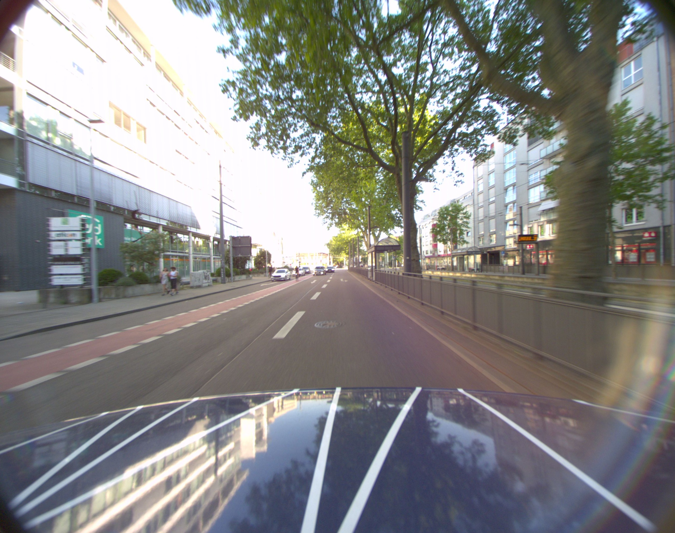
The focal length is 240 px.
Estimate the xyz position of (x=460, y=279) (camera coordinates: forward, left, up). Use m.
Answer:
(22.52, -11.55, -0.94)

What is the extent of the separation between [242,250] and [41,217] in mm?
13547

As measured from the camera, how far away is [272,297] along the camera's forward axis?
44.7ft

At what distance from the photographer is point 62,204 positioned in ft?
54.8

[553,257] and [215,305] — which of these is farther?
[215,305]

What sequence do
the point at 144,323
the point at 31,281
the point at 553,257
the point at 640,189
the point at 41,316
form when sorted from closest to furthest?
the point at 553,257 → the point at 144,323 → the point at 41,316 → the point at 640,189 → the point at 31,281

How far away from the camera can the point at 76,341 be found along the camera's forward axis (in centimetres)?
637

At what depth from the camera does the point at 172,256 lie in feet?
102

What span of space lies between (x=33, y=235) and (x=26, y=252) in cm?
121

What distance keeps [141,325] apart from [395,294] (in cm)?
985

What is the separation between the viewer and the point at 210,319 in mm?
8363

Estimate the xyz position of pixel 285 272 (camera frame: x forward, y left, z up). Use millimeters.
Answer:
(30281, 6824, -446)

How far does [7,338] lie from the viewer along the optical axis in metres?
6.68

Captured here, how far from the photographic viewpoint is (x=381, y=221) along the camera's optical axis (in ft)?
70.3

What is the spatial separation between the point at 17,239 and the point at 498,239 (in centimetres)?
5509

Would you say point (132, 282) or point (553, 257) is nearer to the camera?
point (553, 257)

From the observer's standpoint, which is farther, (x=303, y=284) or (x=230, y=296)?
(x=303, y=284)

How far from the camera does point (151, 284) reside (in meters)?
14.8

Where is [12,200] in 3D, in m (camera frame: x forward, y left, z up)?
(14.27, 19.65, 4.12)

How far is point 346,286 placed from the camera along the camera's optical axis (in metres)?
18.3

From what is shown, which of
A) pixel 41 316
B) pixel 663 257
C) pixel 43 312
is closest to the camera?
pixel 41 316

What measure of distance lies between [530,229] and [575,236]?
4003cm

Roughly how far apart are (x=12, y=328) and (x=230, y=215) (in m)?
38.7
